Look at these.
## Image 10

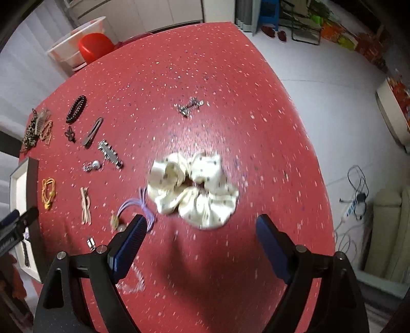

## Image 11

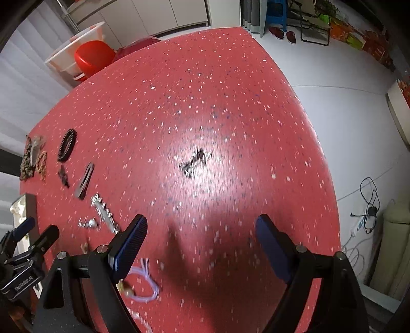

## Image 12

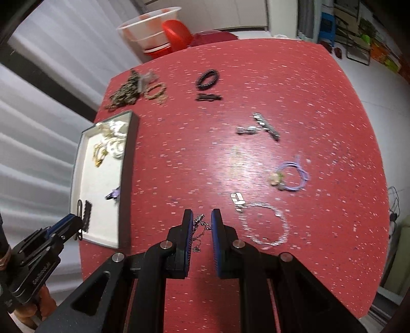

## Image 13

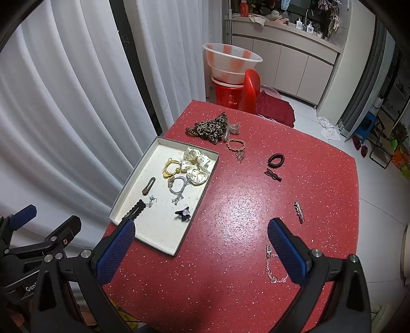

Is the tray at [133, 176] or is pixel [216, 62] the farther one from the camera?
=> pixel [216, 62]
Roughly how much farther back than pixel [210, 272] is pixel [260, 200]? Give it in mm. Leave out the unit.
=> 75
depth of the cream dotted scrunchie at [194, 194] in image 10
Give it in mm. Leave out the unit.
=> 157
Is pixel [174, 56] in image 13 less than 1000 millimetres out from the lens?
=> Yes
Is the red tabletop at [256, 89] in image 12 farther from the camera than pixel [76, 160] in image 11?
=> Yes
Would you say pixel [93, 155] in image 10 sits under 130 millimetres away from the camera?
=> No
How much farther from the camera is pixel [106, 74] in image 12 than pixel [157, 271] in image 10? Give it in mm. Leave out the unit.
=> 423
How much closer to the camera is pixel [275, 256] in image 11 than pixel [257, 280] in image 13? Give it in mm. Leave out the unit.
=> 214
